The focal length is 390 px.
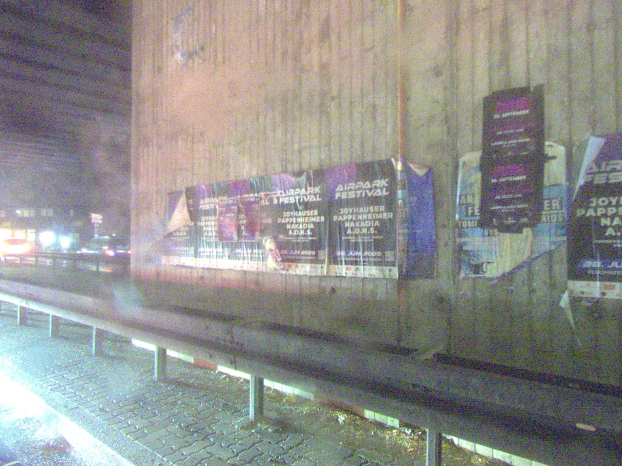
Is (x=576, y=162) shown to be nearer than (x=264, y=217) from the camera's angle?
Yes

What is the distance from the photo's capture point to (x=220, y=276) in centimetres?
386

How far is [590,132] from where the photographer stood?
7.09ft

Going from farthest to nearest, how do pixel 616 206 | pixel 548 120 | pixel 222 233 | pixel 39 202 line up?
pixel 39 202
pixel 222 233
pixel 548 120
pixel 616 206

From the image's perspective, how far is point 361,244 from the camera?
9.71 feet

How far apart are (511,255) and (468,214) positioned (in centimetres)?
34

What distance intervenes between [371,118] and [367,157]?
0.28 m

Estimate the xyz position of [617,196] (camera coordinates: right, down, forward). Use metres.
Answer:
(1.56, -0.18, 2.09)

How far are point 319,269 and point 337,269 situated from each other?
0.18 m

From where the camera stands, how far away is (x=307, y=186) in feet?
10.5

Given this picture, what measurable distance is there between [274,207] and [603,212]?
228 centimetres

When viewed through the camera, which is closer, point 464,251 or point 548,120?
point 548,120

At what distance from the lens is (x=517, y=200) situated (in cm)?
234

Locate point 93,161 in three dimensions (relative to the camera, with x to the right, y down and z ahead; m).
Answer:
(-9.66, -3.11, 17.10)

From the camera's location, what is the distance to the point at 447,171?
264 centimetres

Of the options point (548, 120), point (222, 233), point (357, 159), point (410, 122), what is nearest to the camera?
point (548, 120)

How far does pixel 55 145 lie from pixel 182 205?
1379cm

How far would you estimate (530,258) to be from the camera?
230 centimetres

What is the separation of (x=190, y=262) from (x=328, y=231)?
181 centimetres

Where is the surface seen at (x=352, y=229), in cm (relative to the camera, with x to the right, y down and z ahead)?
(31, -3, 299)

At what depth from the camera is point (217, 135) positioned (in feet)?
13.0

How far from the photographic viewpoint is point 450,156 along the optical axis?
2625 millimetres

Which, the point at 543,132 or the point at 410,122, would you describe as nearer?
the point at 543,132
